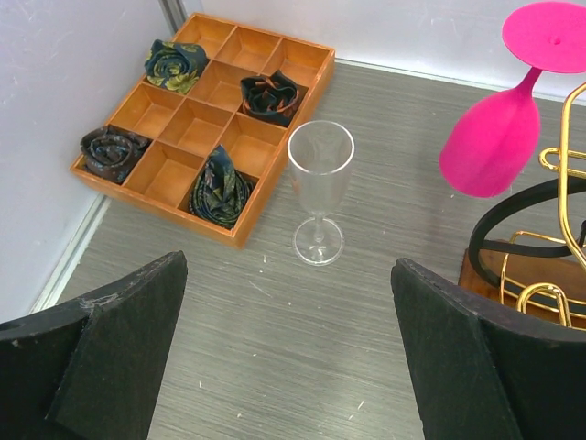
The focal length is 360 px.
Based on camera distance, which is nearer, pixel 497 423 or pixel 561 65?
pixel 497 423

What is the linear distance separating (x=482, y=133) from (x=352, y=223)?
19.8 centimetres

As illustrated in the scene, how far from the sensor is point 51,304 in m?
0.46

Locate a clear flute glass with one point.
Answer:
(320, 188)

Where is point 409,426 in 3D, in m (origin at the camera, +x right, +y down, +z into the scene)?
(0.125, 0.221, 0.384)

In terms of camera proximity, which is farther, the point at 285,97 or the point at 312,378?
the point at 285,97

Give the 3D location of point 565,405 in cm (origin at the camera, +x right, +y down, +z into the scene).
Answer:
(4.5, 3.0, 5.9)

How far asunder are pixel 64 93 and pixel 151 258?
24.9cm

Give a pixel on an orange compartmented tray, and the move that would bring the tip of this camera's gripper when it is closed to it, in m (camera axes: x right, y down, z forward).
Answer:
[206, 120], offset (-0.135, -0.176, 0.414)

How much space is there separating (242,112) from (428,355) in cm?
48.2

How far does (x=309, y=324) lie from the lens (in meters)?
0.43

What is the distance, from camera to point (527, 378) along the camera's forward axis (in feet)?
0.21

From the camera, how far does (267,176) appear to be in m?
0.47

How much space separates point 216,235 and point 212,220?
0.02 meters

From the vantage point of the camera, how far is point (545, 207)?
48.1cm

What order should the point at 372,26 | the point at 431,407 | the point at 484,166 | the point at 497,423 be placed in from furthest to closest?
1. the point at 372,26
2. the point at 484,166
3. the point at 431,407
4. the point at 497,423

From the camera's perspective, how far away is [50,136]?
0.47 metres

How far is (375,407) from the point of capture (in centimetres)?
39.3

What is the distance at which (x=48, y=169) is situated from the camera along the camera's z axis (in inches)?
18.83
